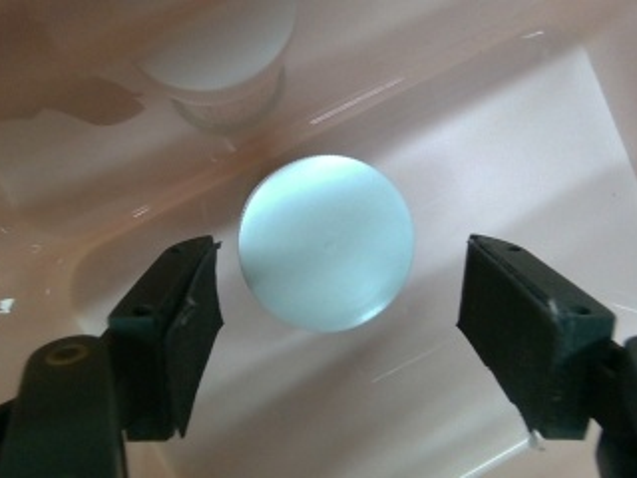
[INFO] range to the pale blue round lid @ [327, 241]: 98 millimetres
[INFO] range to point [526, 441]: 174 millimetres
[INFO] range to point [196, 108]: 141 millimetres
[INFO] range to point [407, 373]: 164 millimetres
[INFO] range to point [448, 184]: 159 millimetres
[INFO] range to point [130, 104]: 138 millimetres
